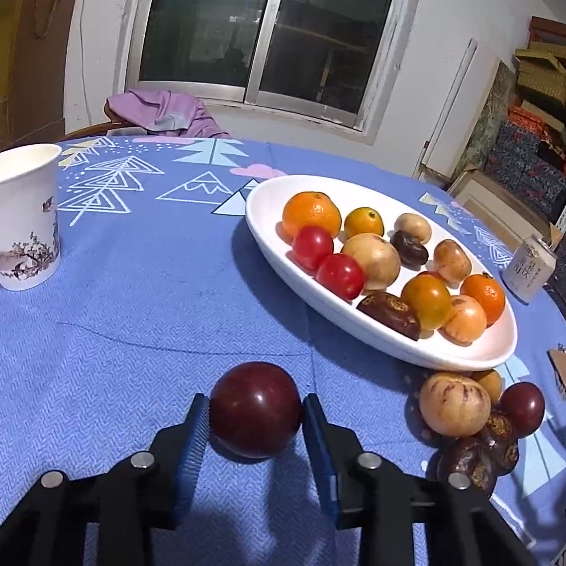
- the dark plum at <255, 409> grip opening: 34 millimetres
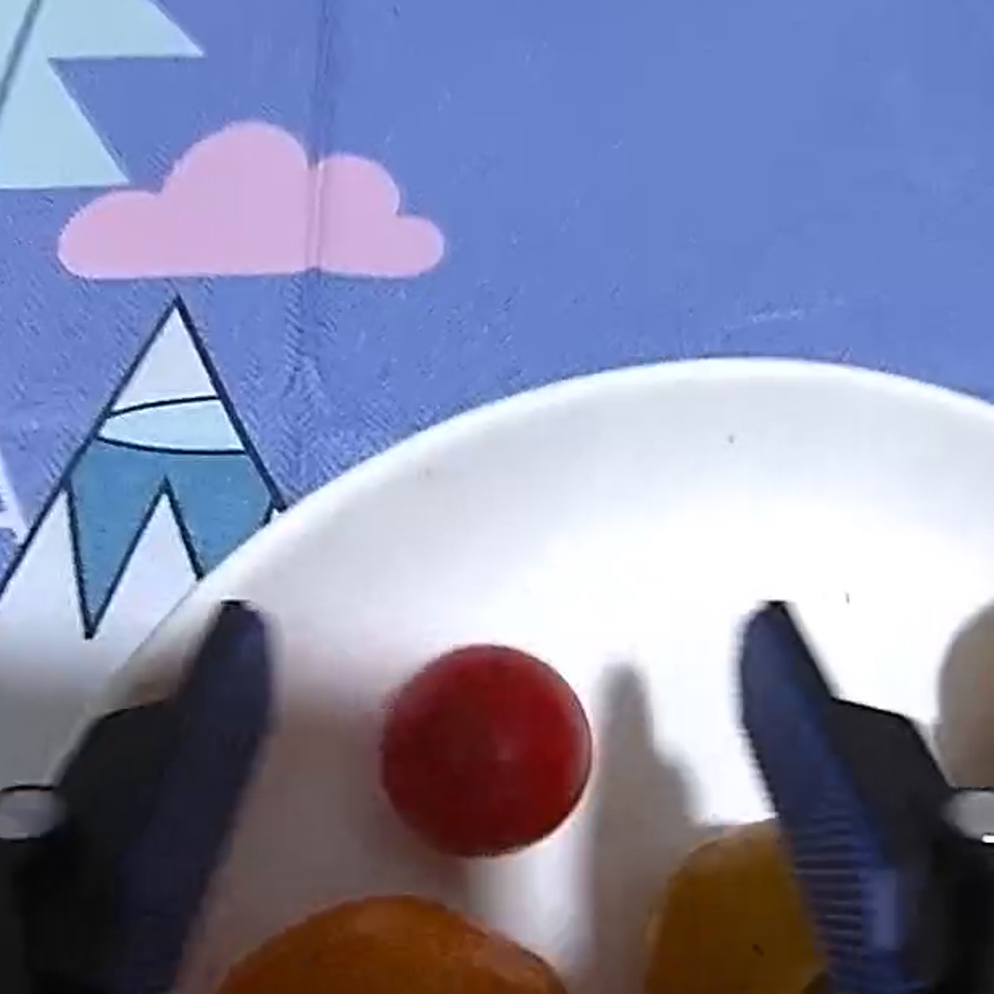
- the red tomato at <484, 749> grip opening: 28 millimetres
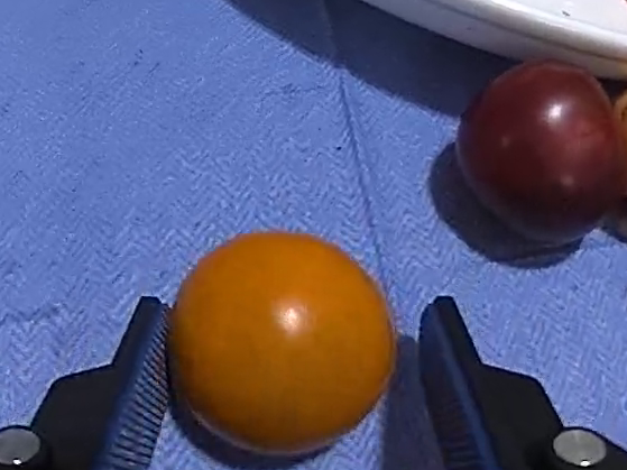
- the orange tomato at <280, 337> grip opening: 36 millimetres
